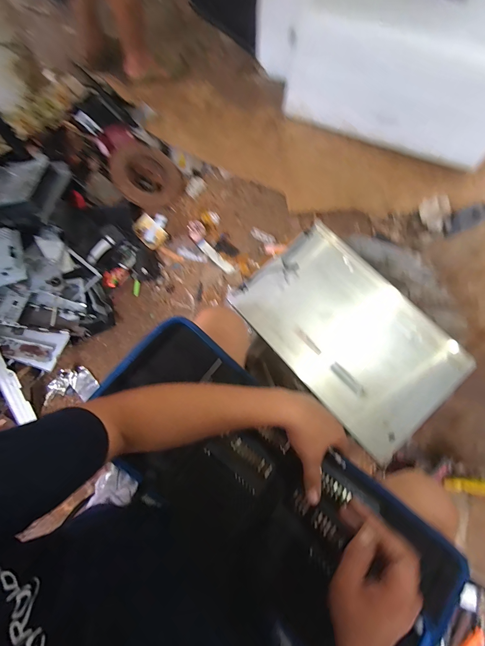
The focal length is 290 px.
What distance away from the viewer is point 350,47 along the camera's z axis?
1.064 meters

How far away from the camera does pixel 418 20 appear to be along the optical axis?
1.017 metres

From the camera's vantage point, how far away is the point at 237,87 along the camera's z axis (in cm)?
130.3

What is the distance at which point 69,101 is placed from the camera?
3.396 ft

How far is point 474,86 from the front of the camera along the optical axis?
3.400ft

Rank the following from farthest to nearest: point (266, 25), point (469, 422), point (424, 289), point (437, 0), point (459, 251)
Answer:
1. point (266, 25)
2. point (437, 0)
3. point (459, 251)
4. point (469, 422)
5. point (424, 289)

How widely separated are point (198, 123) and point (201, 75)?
0.278 metres

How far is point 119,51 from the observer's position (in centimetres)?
132.8

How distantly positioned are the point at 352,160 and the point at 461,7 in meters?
0.540

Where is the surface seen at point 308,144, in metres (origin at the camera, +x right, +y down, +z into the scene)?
(0.276, -0.749, 1.210)

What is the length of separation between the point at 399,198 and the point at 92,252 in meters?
1.176

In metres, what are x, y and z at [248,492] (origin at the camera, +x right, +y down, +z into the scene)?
(0.009, 0.248, 0.421)

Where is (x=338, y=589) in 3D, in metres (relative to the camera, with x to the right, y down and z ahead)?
(0.093, 0.260, 0.282)

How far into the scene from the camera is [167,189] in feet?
3.664

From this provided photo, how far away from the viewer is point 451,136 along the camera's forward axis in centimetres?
112.4

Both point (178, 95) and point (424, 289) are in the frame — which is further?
point (178, 95)

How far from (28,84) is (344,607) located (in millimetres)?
1954

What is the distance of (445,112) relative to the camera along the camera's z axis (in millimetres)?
1103

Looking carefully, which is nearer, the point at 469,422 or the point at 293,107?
the point at 469,422

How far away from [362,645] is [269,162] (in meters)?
1.439

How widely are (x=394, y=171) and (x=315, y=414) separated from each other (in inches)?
48.57

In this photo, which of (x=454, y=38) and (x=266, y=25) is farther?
(x=266, y=25)

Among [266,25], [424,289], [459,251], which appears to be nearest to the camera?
[424,289]
